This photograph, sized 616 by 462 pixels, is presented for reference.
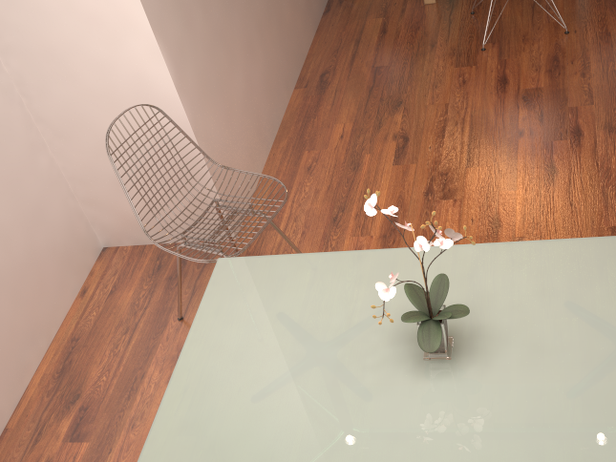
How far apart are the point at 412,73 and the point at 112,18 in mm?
2000

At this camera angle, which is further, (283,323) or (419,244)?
(283,323)

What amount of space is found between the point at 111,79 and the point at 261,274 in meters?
1.22

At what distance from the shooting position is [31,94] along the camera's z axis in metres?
3.77

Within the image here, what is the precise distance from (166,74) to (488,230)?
1.52 m

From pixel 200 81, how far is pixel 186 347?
150 centimetres

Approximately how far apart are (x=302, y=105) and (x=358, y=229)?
1.26m

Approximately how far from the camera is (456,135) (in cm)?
432

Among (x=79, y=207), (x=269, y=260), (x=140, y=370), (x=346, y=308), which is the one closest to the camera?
(x=346, y=308)

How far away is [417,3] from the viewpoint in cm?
559

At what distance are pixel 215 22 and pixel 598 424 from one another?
2689mm

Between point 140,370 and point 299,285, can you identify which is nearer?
point 299,285

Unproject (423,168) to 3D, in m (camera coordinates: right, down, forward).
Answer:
(0.57, -0.31, 4.17)

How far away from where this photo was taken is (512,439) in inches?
85.3

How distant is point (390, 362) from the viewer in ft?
8.16

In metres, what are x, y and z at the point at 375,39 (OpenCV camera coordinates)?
(0.43, -1.19, 5.34)

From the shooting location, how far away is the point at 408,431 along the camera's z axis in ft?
7.46

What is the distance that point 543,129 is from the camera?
418 centimetres

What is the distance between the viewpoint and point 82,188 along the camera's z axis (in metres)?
4.08

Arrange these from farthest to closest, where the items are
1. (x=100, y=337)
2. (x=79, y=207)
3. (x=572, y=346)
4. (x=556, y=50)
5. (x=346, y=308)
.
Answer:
(x=556, y=50)
(x=79, y=207)
(x=100, y=337)
(x=346, y=308)
(x=572, y=346)

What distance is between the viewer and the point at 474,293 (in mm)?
2623

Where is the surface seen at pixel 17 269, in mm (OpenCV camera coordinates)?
(-1223, 168, 3665)

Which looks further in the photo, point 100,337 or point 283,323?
point 100,337
